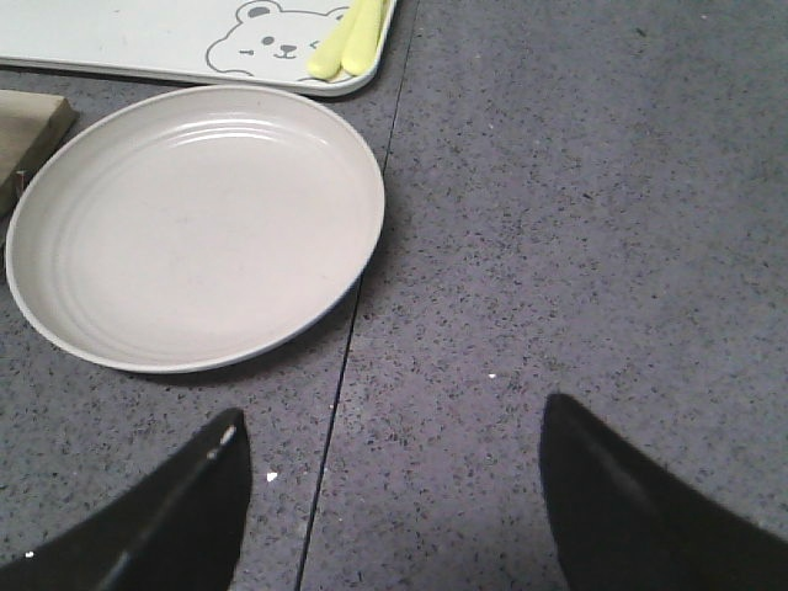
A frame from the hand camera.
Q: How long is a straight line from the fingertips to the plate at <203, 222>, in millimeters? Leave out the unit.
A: 270
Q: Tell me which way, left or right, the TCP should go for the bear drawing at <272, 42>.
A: left
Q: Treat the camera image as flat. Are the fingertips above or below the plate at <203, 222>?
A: below
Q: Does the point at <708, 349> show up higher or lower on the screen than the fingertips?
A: higher
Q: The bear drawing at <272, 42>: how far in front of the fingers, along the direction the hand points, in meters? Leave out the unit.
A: 0.386
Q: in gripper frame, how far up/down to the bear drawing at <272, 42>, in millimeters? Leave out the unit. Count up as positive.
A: 78
